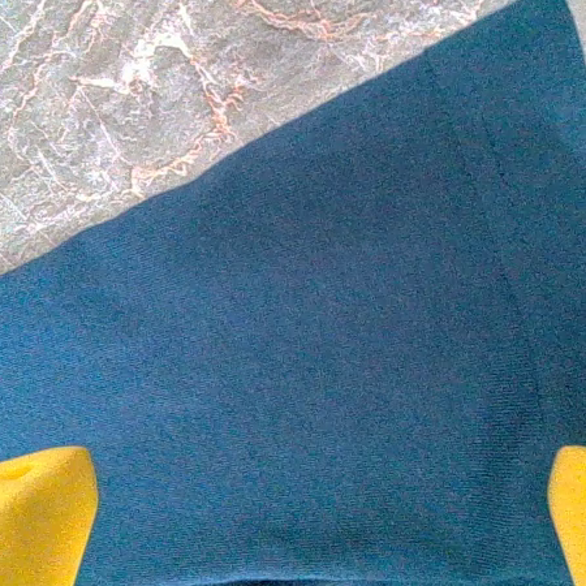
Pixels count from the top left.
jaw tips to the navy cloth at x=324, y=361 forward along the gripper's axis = 4.1 centimeters.
